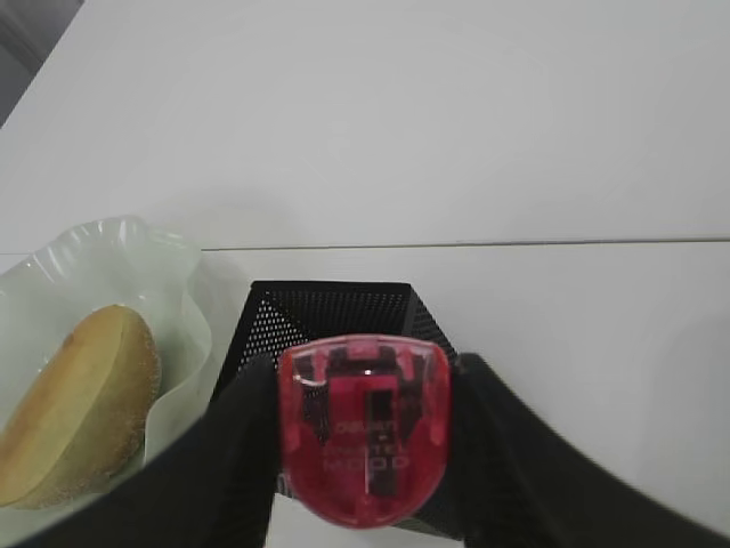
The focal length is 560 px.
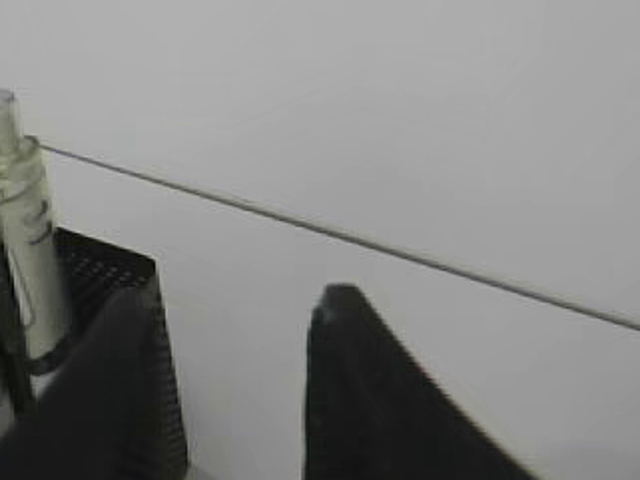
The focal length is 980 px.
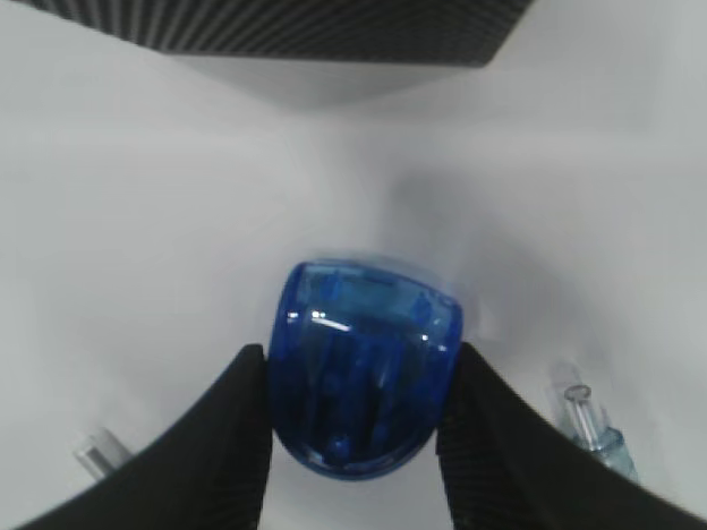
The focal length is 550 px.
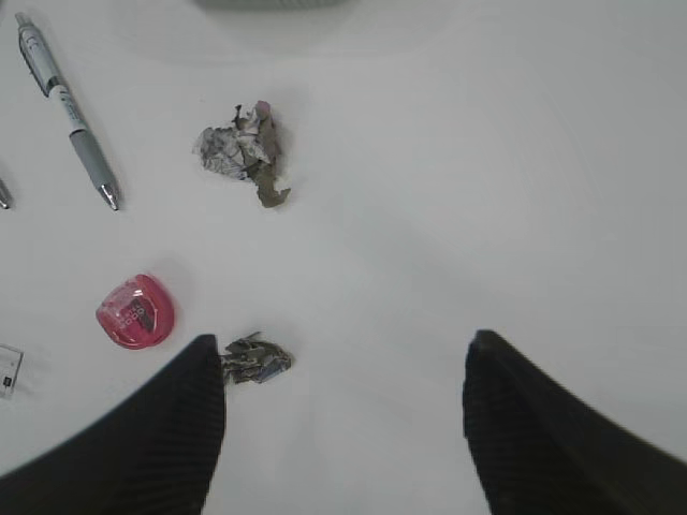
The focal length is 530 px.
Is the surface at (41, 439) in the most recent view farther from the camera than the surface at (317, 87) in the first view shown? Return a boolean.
false
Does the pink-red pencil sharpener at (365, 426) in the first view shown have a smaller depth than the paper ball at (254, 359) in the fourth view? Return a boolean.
true
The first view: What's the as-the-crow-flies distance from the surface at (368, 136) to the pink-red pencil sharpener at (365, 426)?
32.2 cm
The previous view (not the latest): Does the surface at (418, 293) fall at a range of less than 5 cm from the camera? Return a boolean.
false
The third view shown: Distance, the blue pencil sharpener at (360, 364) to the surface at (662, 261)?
6.5 cm
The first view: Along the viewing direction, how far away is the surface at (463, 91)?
39.8 cm
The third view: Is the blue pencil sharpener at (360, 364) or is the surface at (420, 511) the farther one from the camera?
the surface at (420, 511)
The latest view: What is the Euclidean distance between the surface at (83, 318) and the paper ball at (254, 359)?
11.7 cm
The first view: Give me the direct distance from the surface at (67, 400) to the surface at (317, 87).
29.8 cm
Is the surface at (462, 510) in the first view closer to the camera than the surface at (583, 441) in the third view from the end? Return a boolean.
true
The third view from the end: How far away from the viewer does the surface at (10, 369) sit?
21.7 cm
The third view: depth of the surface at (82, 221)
12.8 cm
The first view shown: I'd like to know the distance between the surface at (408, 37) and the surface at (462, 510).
41.6 cm
